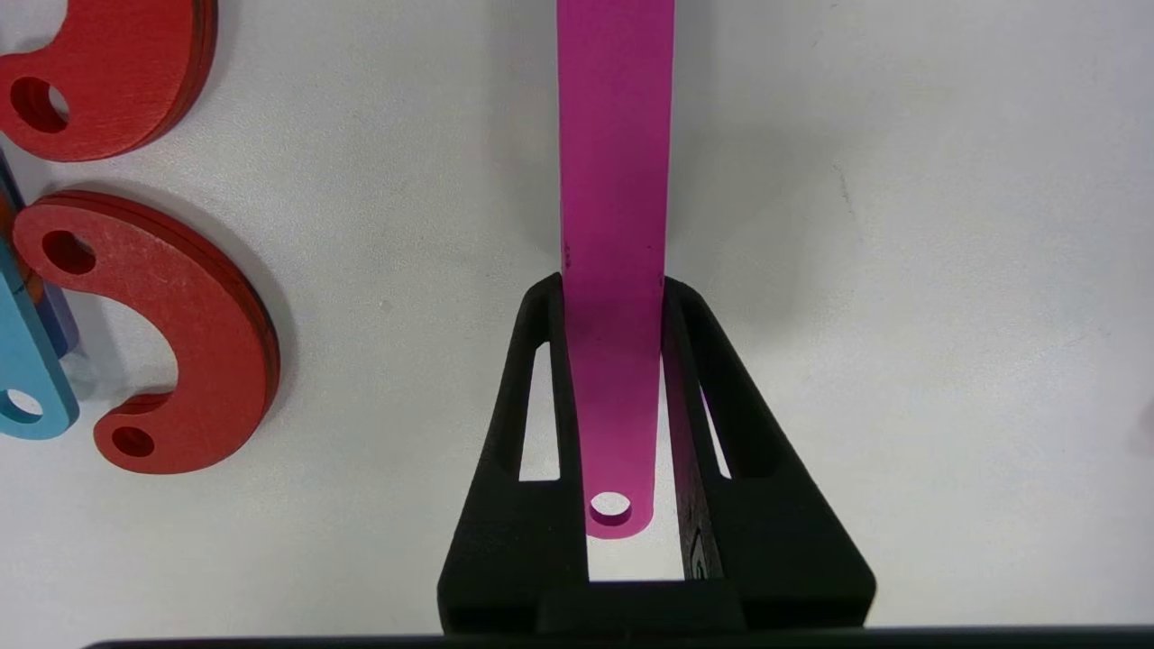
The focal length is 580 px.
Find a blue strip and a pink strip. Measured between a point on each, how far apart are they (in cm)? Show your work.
Blue strip: pixel (27, 379), depth ≈ 12.9 cm
Pink strip: pixel (616, 181), depth ≈ 10.1 cm
Gap in the image plane ≈ 13.4 cm
Depth gap = 12.9 − 10.1 = 2.8 cm
Distance = √(gap in the image plane² + depth gap²) = √(13.4² + 2.8²) = 13.7 cm
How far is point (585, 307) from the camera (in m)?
0.11
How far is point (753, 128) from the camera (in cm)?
11.7
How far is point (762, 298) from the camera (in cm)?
13.5
